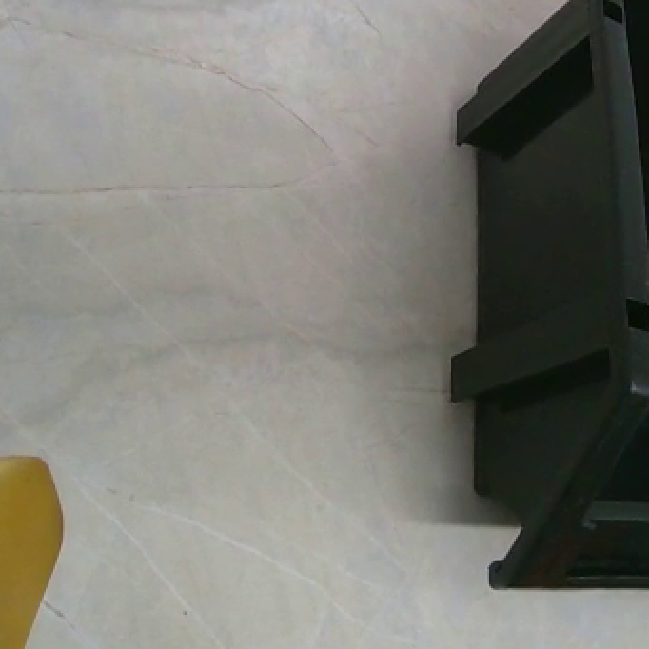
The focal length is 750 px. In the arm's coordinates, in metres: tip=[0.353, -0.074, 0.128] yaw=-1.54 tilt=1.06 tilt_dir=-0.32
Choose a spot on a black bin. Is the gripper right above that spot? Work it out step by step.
Black bin: pixel (543, 254)
Going straight down, the gripper lands at: (190, 560)
Offset right in the image ≈ 0.075 m
Offset up in the image ≈ 0.080 m
Image right, in the arm's axes = (cos(yaw), sin(yaw)) = (cos(-1.54), sin(-1.54)) = (0.031, -1.000)
Image up, in the arm's axes = (-sin(yaw), cos(yaw)) = (1.000, 0.031)
Move = offset right * image right + offset up * image up = 0.075 * (0.031, -1.000) + 0.080 * (1.000, 0.031) = (0.082, -0.073) m
Target = tip + move = (0.353, -0.074) + (0.082, -0.073) = (0.435, -0.147) m
Length of the move = sqrt(0.082^2 + (-0.073)^2) = 0.110 m
Lined up (within 0.02 m)? 0.110 >= 0.02, so no
